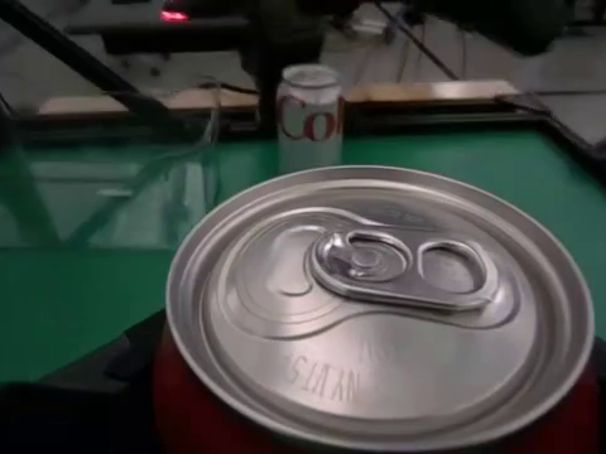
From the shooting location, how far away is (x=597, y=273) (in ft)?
1.216

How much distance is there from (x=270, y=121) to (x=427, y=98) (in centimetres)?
24.6

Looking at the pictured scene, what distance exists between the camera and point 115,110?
565 mm

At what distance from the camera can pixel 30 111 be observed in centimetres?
55.0

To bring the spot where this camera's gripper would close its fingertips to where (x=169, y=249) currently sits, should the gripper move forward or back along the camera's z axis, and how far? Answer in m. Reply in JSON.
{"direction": "forward", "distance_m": 0.273}

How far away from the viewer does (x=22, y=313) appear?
1.060 ft

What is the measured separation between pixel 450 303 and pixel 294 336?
2.5 centimetres

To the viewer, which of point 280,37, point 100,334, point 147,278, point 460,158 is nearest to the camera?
point 100,334

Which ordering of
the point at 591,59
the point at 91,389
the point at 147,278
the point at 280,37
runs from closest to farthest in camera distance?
1. the point at 91,389
2. the point at 147,278
3. the point at 280,37
4. the point at 591,59

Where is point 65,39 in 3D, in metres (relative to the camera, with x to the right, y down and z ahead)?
(-0.272, -0.214, 0.462)

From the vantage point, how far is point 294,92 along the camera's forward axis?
377 mm

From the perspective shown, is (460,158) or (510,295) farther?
(460,158)

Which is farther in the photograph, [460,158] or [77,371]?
[460,158]

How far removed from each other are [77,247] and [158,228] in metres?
0.075

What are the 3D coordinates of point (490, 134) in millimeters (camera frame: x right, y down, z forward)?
(255, -126, 562)

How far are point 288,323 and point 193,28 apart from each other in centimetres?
80.8

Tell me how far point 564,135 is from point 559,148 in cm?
1.6

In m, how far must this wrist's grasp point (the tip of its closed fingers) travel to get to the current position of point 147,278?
0.285

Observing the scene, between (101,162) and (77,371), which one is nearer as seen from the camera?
(77,371)

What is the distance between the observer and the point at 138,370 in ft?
0.203

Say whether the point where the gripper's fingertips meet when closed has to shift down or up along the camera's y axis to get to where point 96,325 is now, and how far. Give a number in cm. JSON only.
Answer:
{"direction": "down", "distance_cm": 5.8}

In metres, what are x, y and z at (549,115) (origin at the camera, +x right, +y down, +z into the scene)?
(0.340, -0.154, 0.569)

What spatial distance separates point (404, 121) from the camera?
55.5 centimetres

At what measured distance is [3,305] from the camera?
32.8 centimetres

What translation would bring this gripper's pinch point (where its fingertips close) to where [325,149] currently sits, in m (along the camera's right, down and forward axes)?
(0.013, -0.096, 0.302)

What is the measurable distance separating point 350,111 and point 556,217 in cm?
29.2

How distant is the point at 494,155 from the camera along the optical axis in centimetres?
51.9
